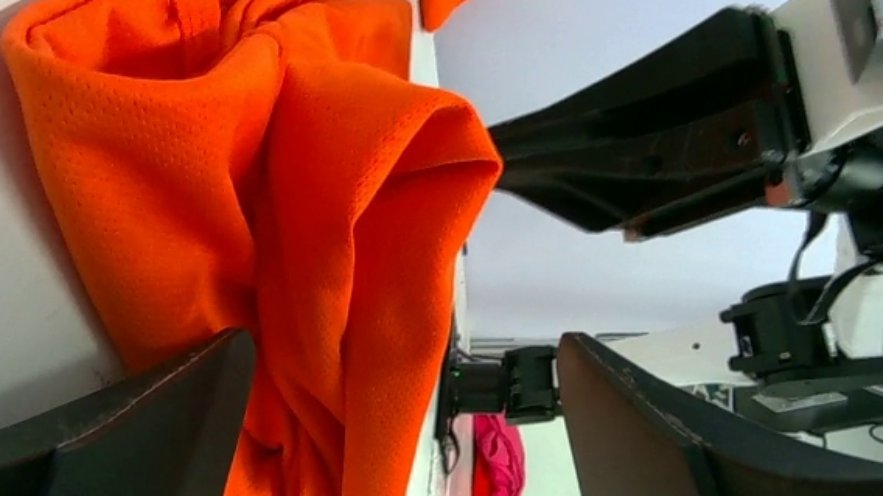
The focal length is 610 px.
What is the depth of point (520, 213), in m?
0.923
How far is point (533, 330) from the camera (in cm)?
108.6
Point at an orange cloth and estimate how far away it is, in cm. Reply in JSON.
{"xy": [247, 170], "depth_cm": 14.2}
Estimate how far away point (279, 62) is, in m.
0.142
